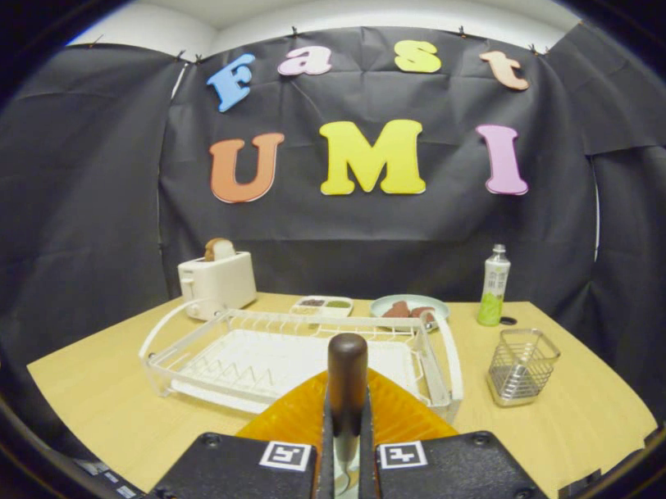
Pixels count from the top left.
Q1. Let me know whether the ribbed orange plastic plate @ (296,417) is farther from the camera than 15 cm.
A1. no

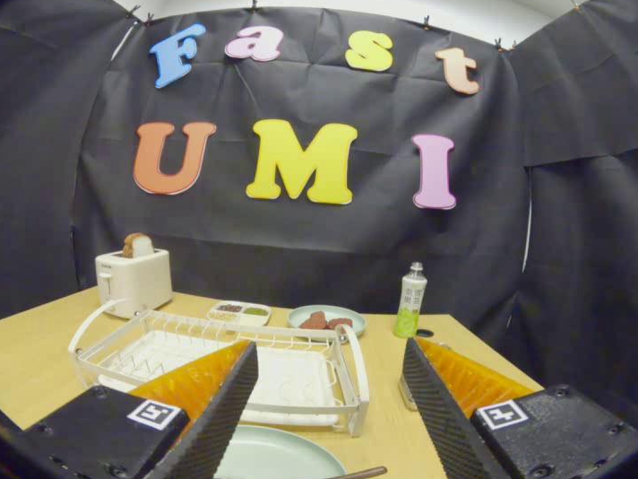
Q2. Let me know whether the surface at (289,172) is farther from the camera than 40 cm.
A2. yes

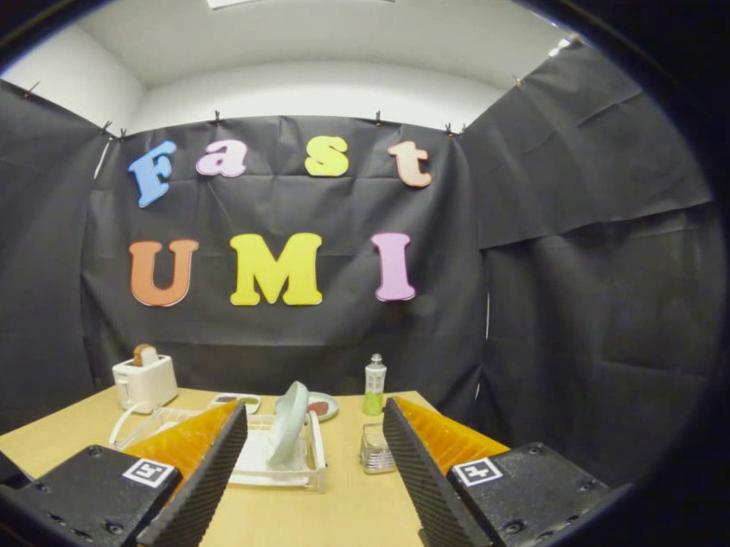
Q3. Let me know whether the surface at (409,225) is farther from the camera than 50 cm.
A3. yes

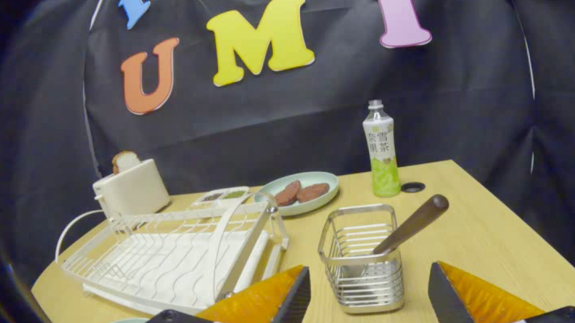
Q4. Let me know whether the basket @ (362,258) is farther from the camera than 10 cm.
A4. yes

